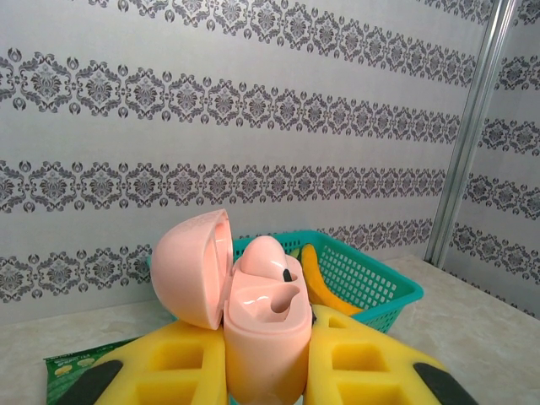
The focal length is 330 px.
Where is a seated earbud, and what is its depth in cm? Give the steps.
Pixel: (263, 254)
Opposite edges: (243, 252), (286, 260)
Apparent span = √((286 - 243)² + (260 - 252)²) = 44 px
Real span ≈ 1.2 cm
Depth = focal length × real span / apparent span = 330 × 1.2 / 44 = 9.0 cm
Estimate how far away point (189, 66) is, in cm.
48.9
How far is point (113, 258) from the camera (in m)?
0.52
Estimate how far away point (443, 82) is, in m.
0.75
